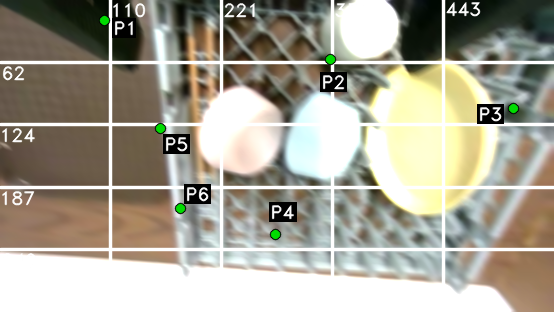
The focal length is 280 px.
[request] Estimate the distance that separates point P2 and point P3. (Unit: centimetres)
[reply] 27.2
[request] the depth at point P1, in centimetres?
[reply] 7.6
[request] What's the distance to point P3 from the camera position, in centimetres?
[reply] 39.7
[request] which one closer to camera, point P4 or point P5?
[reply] point P5
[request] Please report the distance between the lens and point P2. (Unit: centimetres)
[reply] 37.9
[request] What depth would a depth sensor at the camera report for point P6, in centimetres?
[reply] 40.4
